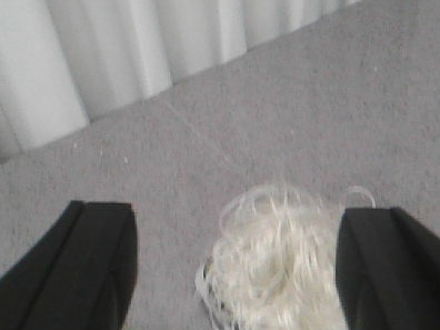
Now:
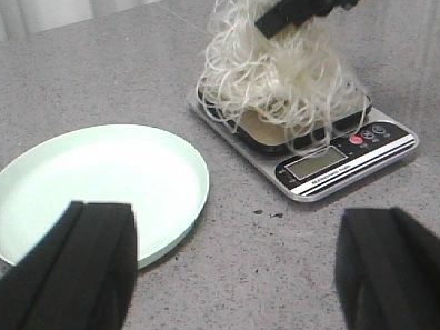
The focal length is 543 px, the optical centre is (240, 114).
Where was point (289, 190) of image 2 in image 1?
out of view
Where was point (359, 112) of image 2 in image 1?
hidden
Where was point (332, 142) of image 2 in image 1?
out of view
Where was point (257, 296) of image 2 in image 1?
out of view
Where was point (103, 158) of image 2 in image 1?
out of view
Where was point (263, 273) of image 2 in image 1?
out of view
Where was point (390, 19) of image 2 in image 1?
[422, 116]
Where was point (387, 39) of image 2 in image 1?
[421, 151]
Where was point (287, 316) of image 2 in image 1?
out of view
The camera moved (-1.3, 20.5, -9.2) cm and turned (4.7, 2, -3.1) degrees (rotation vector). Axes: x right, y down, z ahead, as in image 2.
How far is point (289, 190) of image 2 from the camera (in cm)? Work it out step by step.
In image 1: out of view, so can't triangulate
Estimated depth ≈ 44.4 cm
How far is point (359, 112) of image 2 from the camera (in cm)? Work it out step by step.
In image 1: hidden, so can't triangulate
Estimated depth ≈ 51.7 cm
